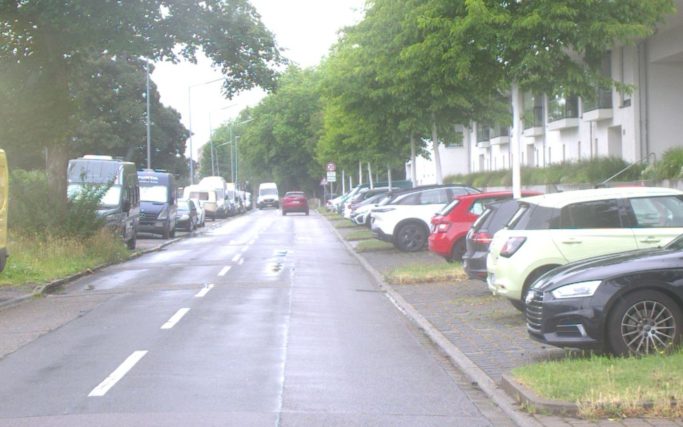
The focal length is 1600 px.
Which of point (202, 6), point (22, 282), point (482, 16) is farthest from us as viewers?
point (202, 6)

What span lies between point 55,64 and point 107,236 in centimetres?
429

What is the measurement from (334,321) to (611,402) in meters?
8.86

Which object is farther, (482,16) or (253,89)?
(253,89)

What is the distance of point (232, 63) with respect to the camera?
40.8 meters

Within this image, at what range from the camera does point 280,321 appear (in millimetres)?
19851

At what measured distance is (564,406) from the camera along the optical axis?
1115 centimetres

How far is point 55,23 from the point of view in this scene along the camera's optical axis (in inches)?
1492

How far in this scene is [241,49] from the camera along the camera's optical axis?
124 feet

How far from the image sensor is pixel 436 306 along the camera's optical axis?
23.2 meters

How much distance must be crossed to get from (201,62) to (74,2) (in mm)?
4881

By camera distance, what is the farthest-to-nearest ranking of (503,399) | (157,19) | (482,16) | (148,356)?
(157,19) → (482,16) → (148,356) → (503,399)

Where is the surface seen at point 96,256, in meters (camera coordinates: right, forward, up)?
(-5.71, 37.30, -1.00)

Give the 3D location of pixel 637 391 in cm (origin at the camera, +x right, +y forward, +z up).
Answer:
(213, 1154, -127)

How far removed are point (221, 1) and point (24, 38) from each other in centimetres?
496

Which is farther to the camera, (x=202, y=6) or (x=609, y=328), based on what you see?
(x=202, y=6)

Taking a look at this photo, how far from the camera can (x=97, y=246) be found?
37967mm

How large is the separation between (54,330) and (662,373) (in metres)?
9.39

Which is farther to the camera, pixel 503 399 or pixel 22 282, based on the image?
pixel 22 282

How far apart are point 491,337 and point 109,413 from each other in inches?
284

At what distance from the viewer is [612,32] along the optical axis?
2763cm

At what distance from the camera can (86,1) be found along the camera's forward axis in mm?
35681

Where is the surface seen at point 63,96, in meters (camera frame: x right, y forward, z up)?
(-6.54, 37.56, 2.74)
